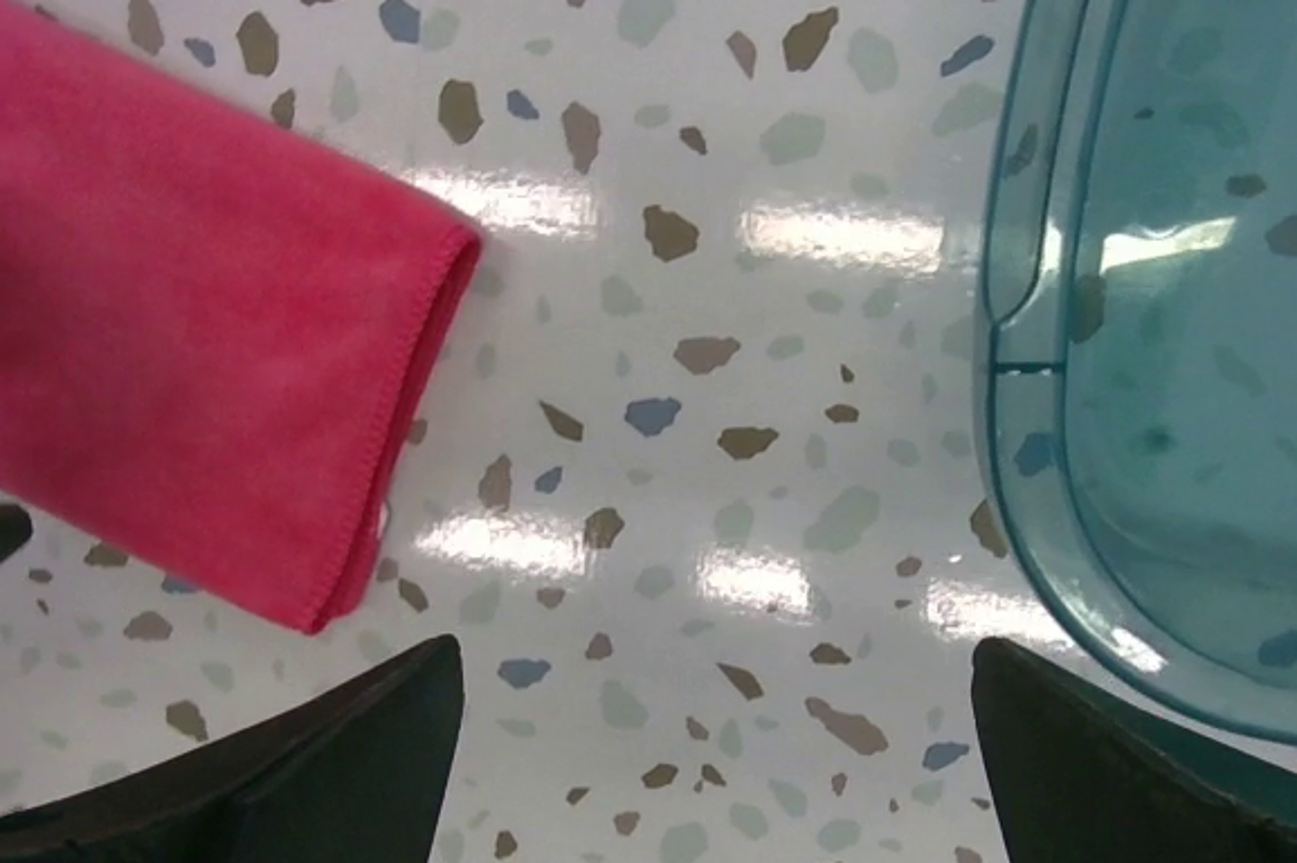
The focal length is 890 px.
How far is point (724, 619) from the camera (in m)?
0.300
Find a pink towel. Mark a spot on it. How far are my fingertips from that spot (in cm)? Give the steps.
Where the fingertips would meet: at (715, 659), depth ≈ 14.9 cm
Pink towel: at (189, 338), depth ≈ 29.1 cm
Ahead = object depth - fingertip depth = 29.1 - 14.9 = 14.2 cm
Right of the fingertips ≈ -17.6 cm
Down from the fingertips ≈ -8.9 cm
Straight-line distance = √(ahead² + right² + down²) = √(14.2² + (-17.6)² + (-8.9)²) = 24.3 cm
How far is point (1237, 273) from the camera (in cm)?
25.5
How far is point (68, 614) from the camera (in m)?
0.338
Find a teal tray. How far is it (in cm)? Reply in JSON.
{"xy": [1201, 338], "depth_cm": 26.0}
